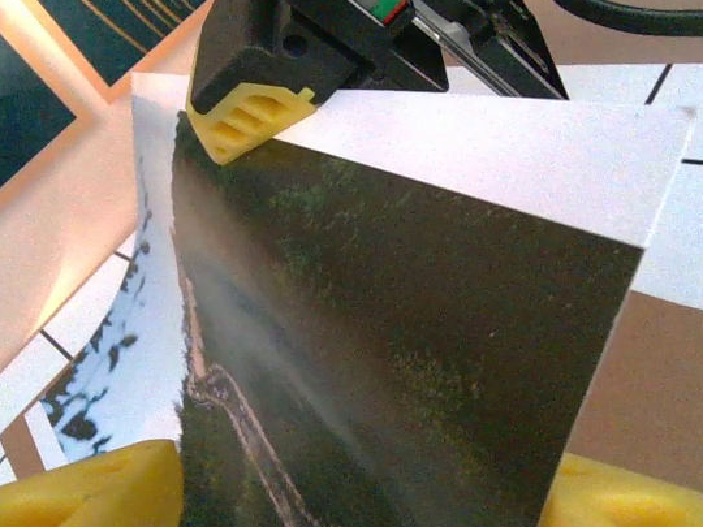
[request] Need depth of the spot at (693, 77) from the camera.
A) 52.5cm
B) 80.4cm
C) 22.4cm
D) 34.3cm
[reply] D
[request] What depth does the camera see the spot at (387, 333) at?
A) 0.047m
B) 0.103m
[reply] B
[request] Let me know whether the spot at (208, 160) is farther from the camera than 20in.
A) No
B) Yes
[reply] A
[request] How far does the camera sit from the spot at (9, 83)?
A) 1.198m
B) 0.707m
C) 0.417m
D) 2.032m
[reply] C
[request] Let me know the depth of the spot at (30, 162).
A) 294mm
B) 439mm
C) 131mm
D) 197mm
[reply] B
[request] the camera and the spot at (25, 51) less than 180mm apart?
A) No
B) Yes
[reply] A
